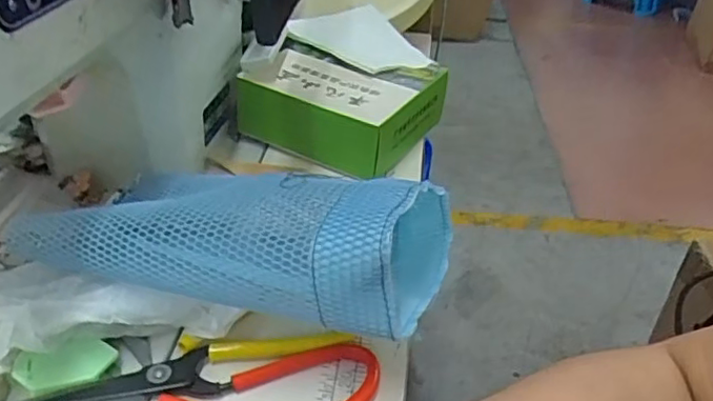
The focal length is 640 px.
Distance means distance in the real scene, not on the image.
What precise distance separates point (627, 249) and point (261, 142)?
1.260 meters

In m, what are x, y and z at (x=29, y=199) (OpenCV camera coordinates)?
(-0.211, -0.001, 0.406)

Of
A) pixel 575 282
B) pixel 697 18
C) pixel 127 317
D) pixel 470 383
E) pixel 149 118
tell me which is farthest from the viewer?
pixel 697 18

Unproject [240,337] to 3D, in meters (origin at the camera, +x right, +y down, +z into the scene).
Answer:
(-0.059, 0.069, 0.323)

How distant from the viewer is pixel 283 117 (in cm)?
47.0

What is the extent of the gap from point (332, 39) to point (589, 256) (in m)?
1.098

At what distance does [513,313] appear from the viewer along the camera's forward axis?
1.359 m

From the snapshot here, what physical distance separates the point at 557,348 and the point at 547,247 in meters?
0.287

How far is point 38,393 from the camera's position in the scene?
293mm

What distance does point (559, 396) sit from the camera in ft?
0.970

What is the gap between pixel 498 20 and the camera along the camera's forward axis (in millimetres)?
2218

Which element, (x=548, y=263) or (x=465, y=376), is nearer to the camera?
(x=465, y=376)

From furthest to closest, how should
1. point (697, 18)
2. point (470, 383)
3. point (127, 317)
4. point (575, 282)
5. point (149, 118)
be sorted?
point (697, 18) → point (575, 282) → point (470, 383) → point (149, 118) → point (127, 317)

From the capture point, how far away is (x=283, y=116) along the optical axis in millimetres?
470

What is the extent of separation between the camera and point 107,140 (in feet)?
1.344

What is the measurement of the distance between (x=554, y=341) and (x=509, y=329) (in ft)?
0.303

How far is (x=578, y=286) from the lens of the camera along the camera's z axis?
1.434 metres

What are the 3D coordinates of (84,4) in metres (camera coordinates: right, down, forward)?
(-0.120, -0.087, 0.279)

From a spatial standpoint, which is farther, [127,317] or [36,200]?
[36,200]

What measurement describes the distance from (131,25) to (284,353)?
19.7 centimetres

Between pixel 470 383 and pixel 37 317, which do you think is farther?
pixel 470 383

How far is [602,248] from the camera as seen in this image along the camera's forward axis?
1517mm

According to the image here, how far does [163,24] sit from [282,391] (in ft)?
0.709
